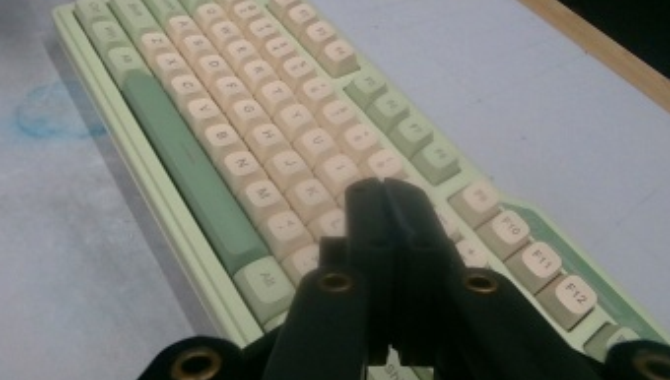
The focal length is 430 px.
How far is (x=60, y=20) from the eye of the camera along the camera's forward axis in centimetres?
24.3

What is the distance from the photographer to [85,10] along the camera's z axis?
0.239m

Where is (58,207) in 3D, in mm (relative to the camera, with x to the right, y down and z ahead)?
(-126, 8, 196)

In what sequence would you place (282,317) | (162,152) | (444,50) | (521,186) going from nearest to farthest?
(282,317) < (162,152) < (521,186) < (444,50)

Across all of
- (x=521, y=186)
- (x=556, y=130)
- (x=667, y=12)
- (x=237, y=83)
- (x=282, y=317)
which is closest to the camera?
(x=282, y=317)

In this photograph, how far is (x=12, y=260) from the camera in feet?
0.585

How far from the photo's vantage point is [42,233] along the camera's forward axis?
188 mm

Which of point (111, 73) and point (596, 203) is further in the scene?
point (596, 203)

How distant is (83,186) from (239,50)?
0.106 meters

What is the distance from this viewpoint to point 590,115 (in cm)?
31.8

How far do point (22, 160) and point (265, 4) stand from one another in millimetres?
161

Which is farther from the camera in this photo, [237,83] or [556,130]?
[556,130]

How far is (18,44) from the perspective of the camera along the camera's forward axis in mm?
254

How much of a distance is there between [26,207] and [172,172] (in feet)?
0.224

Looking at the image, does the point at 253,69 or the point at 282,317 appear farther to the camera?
the point at 253,69

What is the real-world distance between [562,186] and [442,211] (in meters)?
0.123

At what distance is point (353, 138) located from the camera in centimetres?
20.9

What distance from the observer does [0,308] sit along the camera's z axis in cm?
16.7

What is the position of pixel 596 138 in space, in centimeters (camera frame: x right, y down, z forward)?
(18.7, -3.7, 30.2)

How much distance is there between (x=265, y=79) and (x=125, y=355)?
5.70 inches

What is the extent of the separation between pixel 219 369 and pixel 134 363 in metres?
0.129

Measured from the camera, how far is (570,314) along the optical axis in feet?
0.553

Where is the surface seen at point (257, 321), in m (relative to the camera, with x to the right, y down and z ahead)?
(-0.030, 0.050, 0.162)
